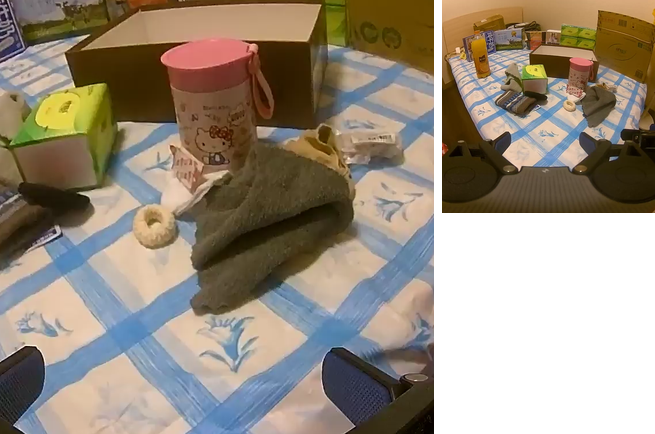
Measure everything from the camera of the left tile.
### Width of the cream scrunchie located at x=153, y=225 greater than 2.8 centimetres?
yes

